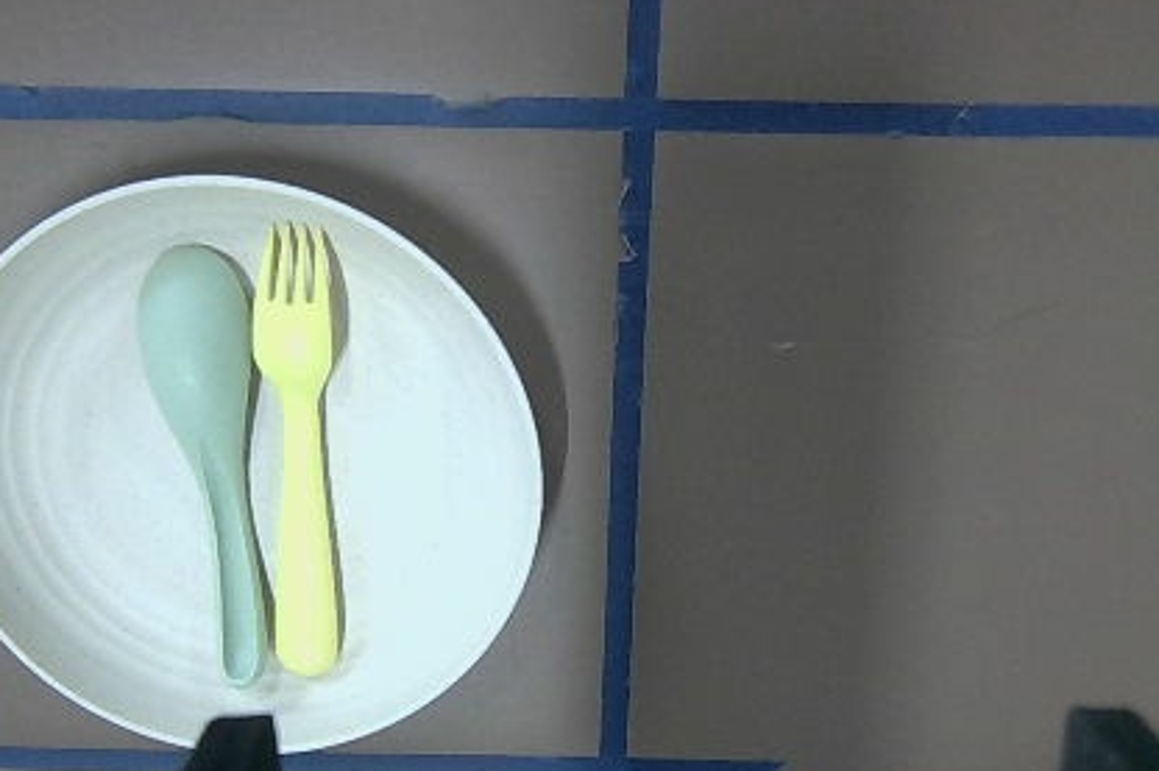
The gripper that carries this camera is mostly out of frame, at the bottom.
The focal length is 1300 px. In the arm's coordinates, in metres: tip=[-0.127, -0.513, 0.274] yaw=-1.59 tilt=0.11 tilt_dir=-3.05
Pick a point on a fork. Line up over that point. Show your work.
Fork: pixel (293, 290)
Spot straight below the gripper: (617, 283)
Offset right in the image ~ -0.103 m
Offset up in the image ~ 0.001 m
Image right, in the arm's axes = (cos(yaw), sin(yaw)) = (cos(-1.59), sin(-1.59)) = (-0.019, -1.000)
Image up, in the arm's axes = (-sin(yaw), cos(yaw)) = (1.000, -0.019)
Move = offset right * image right + offset up * image up = -0.103 * (-0.019, -1.000) + 0.001 * (1.000, -0.019) = (0.003, 0.103) m
New position = tip + move = (-0.127, -0.513) + (0.003, 0.103) = (-0.124, -0.410) m
Length of the move = sqrt(0.003**2 + 0.103**2) = 0.103 m
Lined up before moving (within 0.02 m)? 0.103 >= 0.02, so no
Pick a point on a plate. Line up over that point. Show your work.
Plate: pixel (71, 527)
Spot straight below the gripper: (617, 283)
Offset right in the image ~ -0.190 m
Offset up in the image ~ -0.083 m
Image right, in the arm's axes = (cos(yaw), sin(yaw)) = (cos(-1.59), sin(-1.59)) = (-0.019, -1.000)
Image up, in the arm's axes = (-sin(yaw), cos(yaw)) = (1.000, -0.019)
Move = offset right * image right + offset up * image up = -0.190 * (-0.019, -1.000) + (-0.083) * (1.000, -0.019) = (-0.079, 0.192) m
New position = tip + move = (-0.127, -0.513) + (-0.079, 0.192) = (-0.206, -0.321) m
Length of the move = sqrt((-0.079)**2 + 0.192**2) = 0.208 m
Lined up before moving (within 0.02 m)? 0.208 >= 0.02, so no
